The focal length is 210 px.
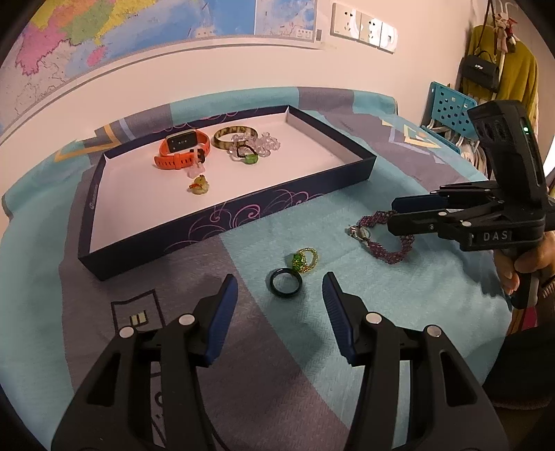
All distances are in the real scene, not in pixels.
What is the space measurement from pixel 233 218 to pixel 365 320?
121 mm

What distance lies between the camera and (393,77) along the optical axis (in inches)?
18.65

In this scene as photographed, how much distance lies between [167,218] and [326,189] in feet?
0.498

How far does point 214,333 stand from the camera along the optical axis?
7.5cm

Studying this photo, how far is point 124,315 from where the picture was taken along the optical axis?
0.111 m

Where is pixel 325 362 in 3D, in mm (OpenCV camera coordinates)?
(28, 83, 107)

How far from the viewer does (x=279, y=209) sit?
0.185 metres

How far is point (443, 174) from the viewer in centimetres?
27.3

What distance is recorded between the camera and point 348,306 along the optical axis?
0.086 metres

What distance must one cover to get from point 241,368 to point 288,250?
92 mm

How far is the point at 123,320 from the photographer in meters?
0.108

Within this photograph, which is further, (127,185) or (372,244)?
(127,185)

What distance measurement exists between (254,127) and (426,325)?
323mm

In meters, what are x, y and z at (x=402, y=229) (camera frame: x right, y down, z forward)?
(0.102, 0.005, 0.156)

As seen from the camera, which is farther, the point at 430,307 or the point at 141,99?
the point at 141,99

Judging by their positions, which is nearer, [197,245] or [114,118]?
[197,245]

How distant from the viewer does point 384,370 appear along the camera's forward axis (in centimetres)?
4.8

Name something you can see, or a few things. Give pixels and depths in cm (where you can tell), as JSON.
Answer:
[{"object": "small yellow charm", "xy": [198, 185], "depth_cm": 18.8}, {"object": "purple beaded bracelet", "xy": [385, 239]}, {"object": "dark blue tray", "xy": [225, 222], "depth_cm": 16.0}, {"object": "patterned bangle", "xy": [236, 135]}, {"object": "blue crate", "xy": [451, 107]}, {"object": "green stone", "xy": [305, 260], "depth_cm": 14.7}]
